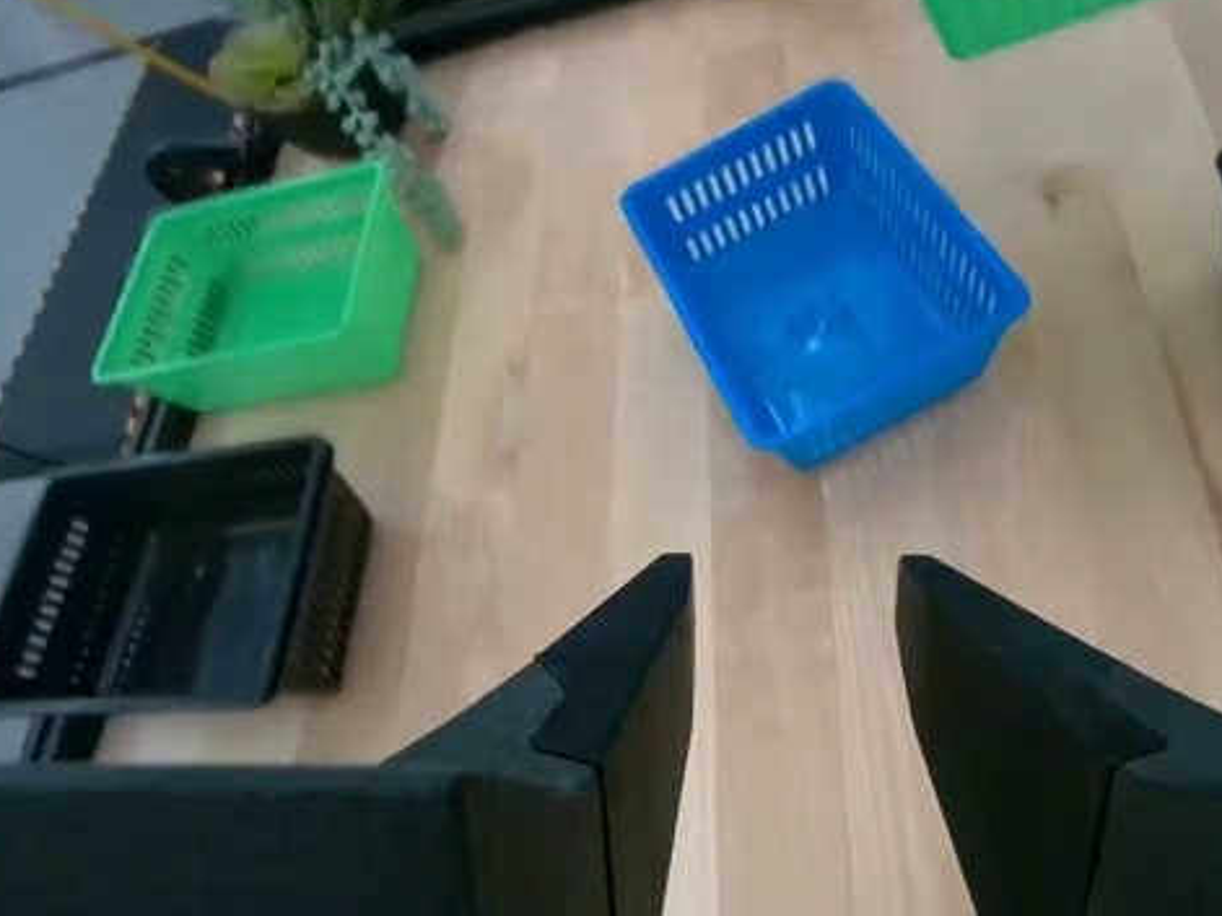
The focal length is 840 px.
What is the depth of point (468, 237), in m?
0.473
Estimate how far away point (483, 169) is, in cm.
49.5
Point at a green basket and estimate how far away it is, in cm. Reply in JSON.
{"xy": [263, 310], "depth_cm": 48.0}
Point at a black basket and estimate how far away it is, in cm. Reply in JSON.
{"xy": [177, 603], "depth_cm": 40.3}
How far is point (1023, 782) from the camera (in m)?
0.071
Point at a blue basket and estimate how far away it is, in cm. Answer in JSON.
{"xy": [847, 294], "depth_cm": 38.4}
